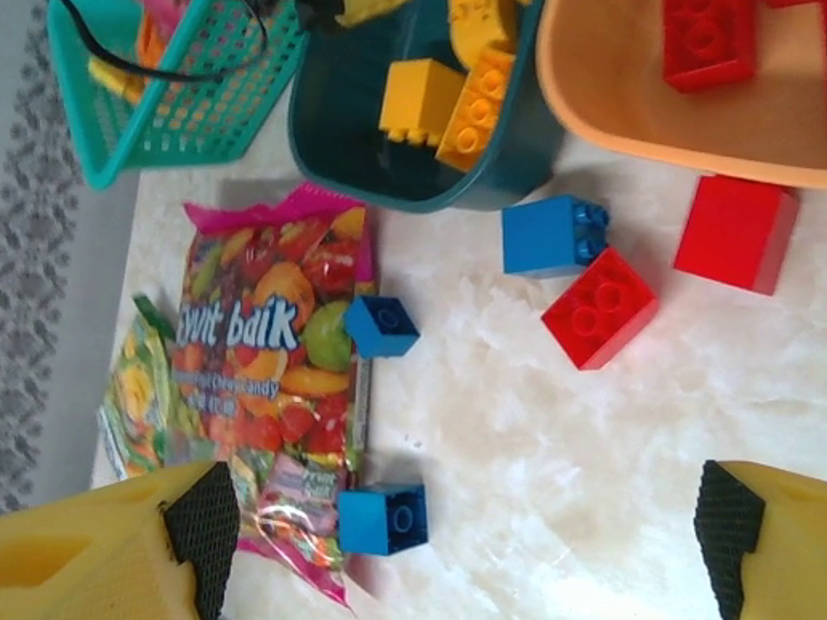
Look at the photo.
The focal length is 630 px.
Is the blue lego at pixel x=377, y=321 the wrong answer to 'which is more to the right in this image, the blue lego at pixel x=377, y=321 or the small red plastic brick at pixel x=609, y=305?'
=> yes
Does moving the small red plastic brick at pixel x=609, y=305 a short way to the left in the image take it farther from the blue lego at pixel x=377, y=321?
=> no
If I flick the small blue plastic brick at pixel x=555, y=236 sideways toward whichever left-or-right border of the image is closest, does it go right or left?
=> right
